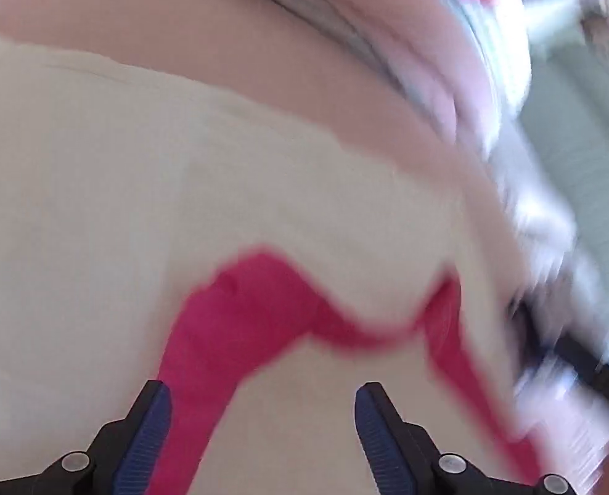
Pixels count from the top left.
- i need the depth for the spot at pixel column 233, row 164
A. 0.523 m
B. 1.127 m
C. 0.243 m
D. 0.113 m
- C. 0.243 m
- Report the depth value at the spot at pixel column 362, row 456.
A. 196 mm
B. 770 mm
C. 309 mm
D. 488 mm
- A. 196 mm
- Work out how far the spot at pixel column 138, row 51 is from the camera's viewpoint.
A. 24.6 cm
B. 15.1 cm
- A. 24.6 cm
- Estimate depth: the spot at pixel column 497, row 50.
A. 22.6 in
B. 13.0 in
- A. 22.6 in
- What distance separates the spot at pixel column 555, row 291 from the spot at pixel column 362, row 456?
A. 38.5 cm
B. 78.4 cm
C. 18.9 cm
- A. 38.5 cm
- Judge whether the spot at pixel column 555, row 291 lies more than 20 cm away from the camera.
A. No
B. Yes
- B. Yes
